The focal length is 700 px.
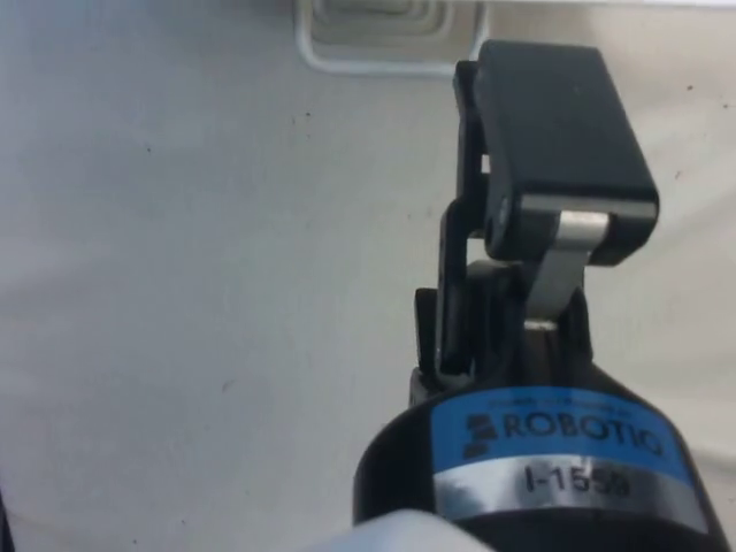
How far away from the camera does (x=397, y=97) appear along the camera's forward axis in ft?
1.78

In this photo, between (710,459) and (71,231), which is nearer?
(71,231)

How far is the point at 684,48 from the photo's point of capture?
0.53 metres

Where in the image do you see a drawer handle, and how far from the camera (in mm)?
[384, 35], 523 mm

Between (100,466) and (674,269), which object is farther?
(100,466)

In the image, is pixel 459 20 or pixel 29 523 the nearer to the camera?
pixel 459 20

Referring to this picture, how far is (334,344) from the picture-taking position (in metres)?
0.63

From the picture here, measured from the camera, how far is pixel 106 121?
1.790 ft

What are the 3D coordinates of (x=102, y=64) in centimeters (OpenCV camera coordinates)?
(-20.0, -16.8, 52.9)

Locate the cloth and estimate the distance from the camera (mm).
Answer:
(171, 286), 604 mm

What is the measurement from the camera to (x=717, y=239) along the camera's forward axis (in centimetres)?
59.4

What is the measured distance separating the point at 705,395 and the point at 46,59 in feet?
2.06

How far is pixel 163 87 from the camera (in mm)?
536

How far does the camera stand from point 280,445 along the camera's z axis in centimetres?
67.4

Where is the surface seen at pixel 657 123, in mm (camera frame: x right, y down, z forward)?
(225, -129, 554)

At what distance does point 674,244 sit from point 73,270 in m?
0.51

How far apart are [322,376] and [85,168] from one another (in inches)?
10.51

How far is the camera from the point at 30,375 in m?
0.64
